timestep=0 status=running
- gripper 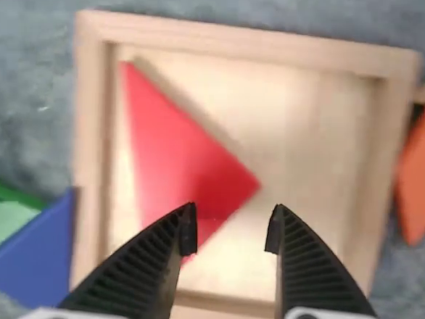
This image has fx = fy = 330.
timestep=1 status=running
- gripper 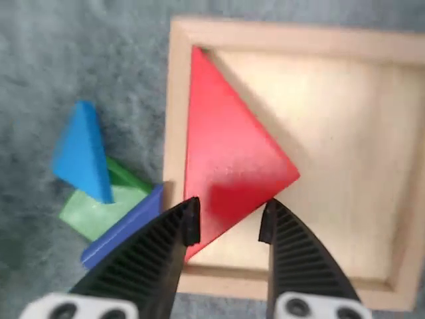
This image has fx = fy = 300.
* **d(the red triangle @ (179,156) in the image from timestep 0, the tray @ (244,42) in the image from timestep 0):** 50 mm
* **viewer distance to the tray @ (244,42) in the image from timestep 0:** 123 mm
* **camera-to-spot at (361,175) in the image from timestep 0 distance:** 135 mm
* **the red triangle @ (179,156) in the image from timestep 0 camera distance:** 133 mm
